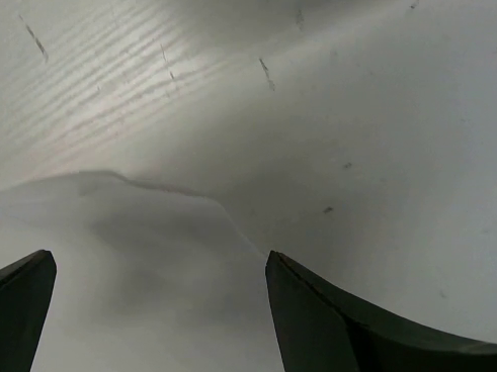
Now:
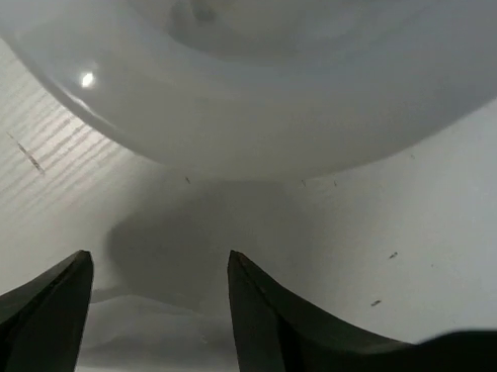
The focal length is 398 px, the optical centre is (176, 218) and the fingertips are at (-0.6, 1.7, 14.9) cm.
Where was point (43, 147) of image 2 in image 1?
[55, 32]
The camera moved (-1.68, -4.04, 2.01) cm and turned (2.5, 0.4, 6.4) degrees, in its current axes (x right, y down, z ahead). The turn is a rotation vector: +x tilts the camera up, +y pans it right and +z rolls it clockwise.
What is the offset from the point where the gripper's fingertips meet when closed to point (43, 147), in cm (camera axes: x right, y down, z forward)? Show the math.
Match in image 1: (55, 32)
Lens distortion: small
Without the rotation = (55, 32) rotated by (-2.5, -0.4, -6.4) degrees = (35, 67)
Shift in y = 67 - 147 = -80 px
Pixels from centre = 67 - 218 = -151 px
Depth = (focal length × move down - pixels from centre × move ahead) / shift = (398 × (-4.04) - (-151) × 2.01) / (-80) = (-1607.92 - (-303.51)) / (-80) = -1304.41 / (-80) = 16.3 cm
Right of the camera = (x - centre x) × depth / focal length = (43 - 176) × 16.3 / 398 = -5.4 cm
Down from the camera = (y - centre y) × depth / focal length = (147 - 218) × 16.3 / 398 = -2.9 cm
From the fingertips = (right, down, depth) - fingertips = (-5.4, -2.9, 16.3) - (-0.6, 1.7, 14.9) = (-4.8, -4.6, 1.4) cm
Between the fingers? no
